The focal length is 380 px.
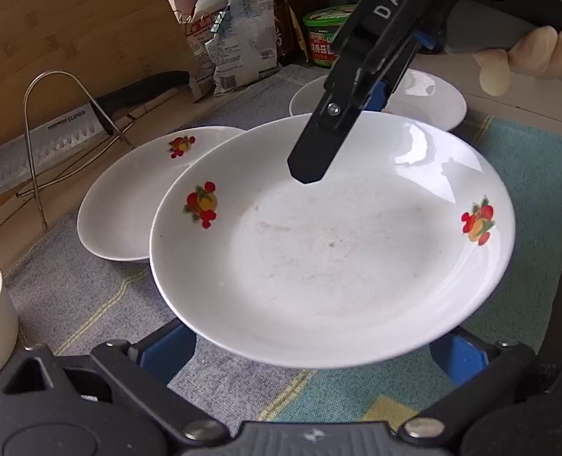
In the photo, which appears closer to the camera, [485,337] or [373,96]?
[485,337]

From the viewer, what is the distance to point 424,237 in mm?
177

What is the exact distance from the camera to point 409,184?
0.199m

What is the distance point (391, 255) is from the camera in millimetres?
175

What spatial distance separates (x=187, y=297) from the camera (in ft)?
0.479

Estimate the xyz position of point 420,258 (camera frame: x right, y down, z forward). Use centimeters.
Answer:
(6.6, 1.4, 17.0)

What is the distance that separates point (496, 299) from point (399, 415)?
0.101 meters

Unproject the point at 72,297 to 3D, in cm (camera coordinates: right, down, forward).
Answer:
(-17.8, 5.8, 28.2)

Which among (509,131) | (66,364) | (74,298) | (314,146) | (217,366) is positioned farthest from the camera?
(509,131)

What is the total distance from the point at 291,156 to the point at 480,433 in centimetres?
13.5

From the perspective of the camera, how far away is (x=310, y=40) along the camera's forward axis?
513 millimetres

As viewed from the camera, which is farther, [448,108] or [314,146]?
[448,108]

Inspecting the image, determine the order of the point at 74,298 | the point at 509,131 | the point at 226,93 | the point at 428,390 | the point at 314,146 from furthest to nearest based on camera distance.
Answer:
the point at 226,93 → the point at 509,131 → the point at 74,298 → the point at 428,390 → the point at 314,146

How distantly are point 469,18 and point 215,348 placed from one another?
245 mm

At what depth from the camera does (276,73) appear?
20.55 inches

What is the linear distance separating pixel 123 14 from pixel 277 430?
1.588 feet

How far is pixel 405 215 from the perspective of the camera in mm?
189

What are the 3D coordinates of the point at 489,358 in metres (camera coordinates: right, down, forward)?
(0.058, 0.037, 0.089)

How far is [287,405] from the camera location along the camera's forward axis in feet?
0.638

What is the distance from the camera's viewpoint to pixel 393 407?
0.179 metres

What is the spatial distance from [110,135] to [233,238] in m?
0.292

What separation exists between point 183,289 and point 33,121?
0.327m

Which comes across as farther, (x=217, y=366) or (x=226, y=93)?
(x=226, y=93)
